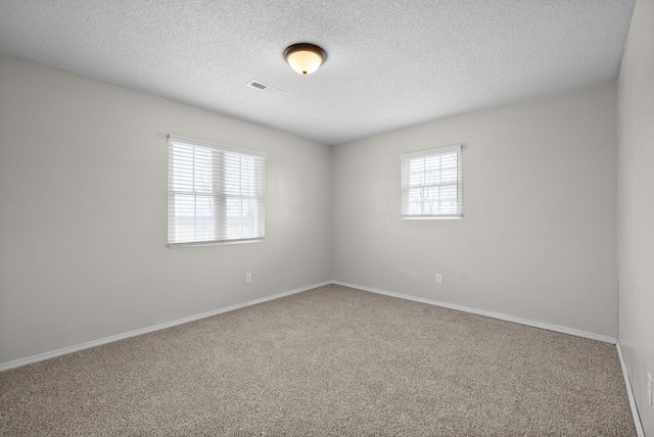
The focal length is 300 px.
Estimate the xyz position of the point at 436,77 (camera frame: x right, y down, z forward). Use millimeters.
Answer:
(1019, -1313, 2822)

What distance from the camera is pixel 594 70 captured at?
266 centimetres

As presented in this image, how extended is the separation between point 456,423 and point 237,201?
10.8 feet

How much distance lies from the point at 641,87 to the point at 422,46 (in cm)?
134

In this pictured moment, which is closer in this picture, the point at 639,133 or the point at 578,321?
the point at 639,133

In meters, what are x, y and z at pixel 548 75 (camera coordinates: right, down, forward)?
(2.00, -1.30, 2.75)

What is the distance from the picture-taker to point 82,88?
9.05 feet

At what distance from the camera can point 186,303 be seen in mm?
3482

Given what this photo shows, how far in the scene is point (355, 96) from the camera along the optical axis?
10.7 feet

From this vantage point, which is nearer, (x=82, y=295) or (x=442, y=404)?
(x=442, y=404)

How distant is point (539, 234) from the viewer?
326cm

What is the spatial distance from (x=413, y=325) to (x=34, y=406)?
10.2 feet

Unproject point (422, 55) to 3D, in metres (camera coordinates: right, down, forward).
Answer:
(0.77, -1.31, 2.45)

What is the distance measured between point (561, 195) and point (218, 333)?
3.77 metres

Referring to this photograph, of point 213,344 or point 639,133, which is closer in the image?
point 639,133

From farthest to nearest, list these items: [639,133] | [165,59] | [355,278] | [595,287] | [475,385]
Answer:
[355,278] → [595,287] → [165,59] → [475,385] → [639,133]

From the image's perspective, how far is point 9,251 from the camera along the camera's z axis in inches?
94.8

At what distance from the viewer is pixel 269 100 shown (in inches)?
133

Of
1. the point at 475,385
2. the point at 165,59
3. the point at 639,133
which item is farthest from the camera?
the point at 165,59

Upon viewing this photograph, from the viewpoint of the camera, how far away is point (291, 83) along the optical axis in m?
2.95

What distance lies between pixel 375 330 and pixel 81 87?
3.63 metres

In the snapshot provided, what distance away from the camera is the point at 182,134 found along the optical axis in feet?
11.3

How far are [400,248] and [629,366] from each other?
265cm
